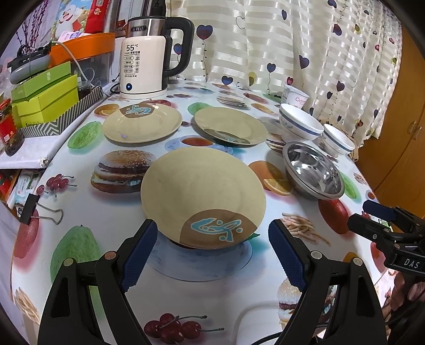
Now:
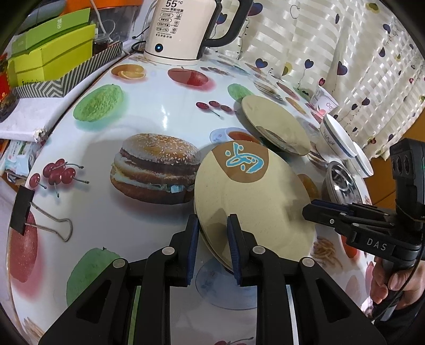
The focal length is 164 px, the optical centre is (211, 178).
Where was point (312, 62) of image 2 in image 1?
[274, 65]
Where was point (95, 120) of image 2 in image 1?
[82, 147]
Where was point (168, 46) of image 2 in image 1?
[136, 84]
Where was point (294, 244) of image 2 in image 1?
[244, 217]
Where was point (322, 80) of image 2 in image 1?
[289, 78]
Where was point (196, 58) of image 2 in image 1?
[161, 89]
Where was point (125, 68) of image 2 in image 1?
[104, 107]
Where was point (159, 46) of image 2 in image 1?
[129, 85]
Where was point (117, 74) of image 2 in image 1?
[99, 113]
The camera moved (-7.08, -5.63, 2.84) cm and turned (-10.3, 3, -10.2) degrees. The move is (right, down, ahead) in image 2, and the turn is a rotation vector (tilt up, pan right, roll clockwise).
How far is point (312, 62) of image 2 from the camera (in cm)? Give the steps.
Match in image 1: (274, 65)
Lens distortion: too large to triangulate
Estimated depth ≈ 43.0 cm
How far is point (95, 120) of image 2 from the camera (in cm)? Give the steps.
Match in image 1: (82, 147)
Lens distortion: too large to triangulate
Estimated depth ≈ 15.9 cm
